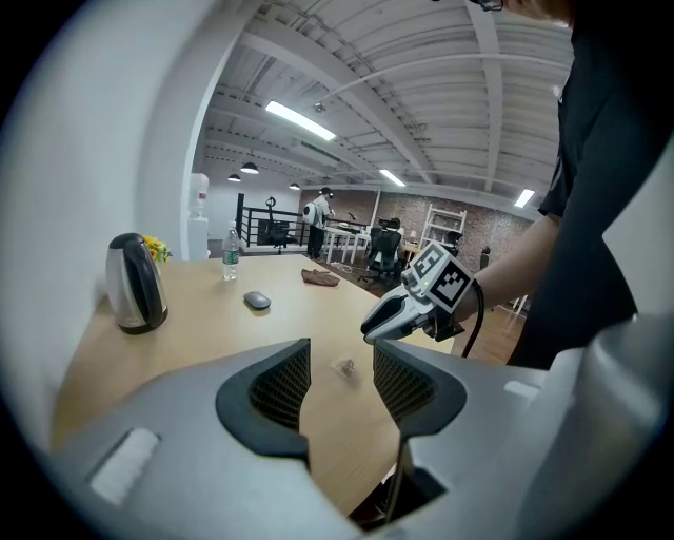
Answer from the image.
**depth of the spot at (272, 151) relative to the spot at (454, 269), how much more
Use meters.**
3.7 metres

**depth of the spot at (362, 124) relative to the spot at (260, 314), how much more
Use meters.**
2.1 metres

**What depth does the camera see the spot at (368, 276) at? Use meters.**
3.0 metres

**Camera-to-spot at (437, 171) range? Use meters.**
3.2 metres

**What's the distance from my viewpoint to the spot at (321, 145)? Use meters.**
3.3 metres

